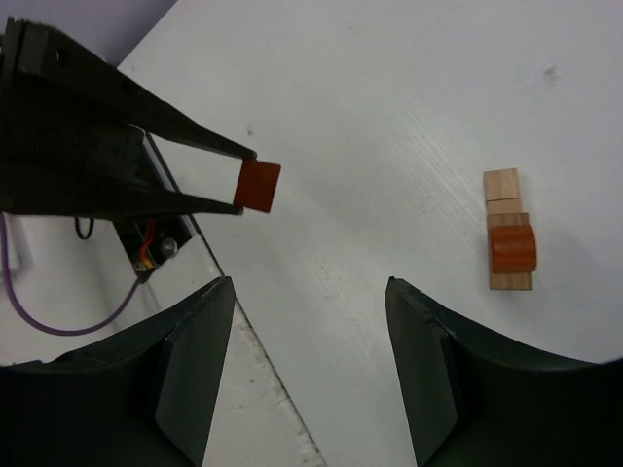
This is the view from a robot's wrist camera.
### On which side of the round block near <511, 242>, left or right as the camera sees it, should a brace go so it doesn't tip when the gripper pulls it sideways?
left

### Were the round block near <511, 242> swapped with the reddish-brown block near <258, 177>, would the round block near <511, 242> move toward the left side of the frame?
yes

